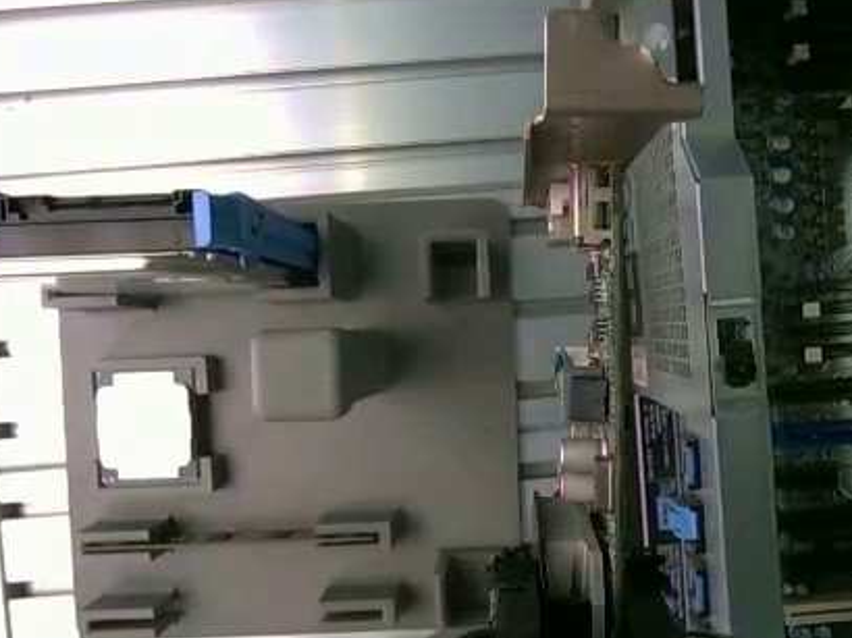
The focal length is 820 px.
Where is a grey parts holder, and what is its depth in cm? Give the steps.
Pixel: (389, 468)
Endpoints: (66, 429), (517, 412)
Apparent span = sqrt((517 - 66)**2 + (429 - 412)**2) = 451 px
True span ~ 21.7 cm
Depth = focal length * true span / apparent span = 820 * 21.7 / 451 = 39.5 cm
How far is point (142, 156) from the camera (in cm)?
39.8
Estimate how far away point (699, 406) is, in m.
0.250
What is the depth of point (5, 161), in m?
0.397
